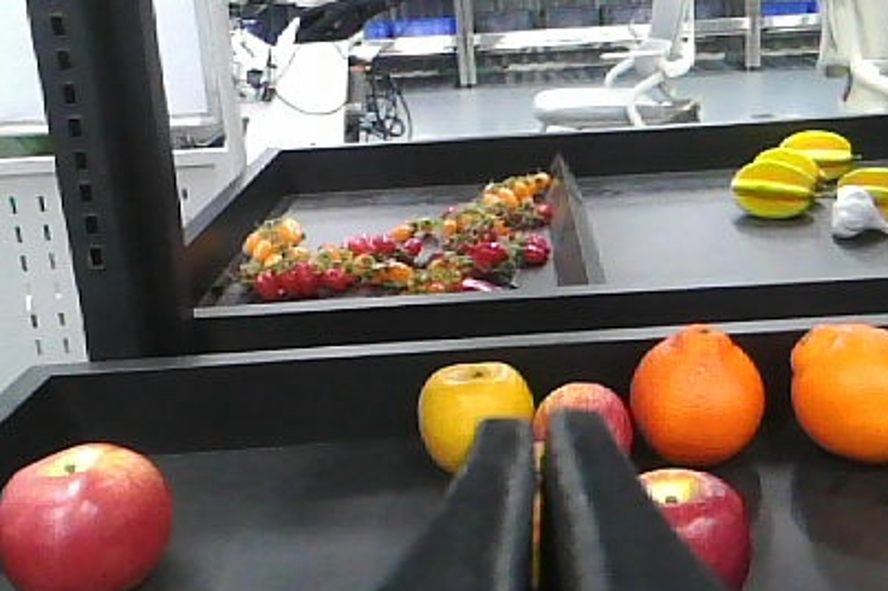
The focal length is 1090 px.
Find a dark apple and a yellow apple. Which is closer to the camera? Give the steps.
Dark apple: at (699, 503), depth ≈ 58.0 cm
Yellow apple: at (463, 393), depth ≈ 73.2 cm
Comparison: 58.0 < 73.2
Closer: dark apple
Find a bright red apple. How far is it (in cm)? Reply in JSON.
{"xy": [82, 523], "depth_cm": 58.6}
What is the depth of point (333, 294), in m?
1.14
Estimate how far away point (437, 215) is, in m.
1.41
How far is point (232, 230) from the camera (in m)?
1.26
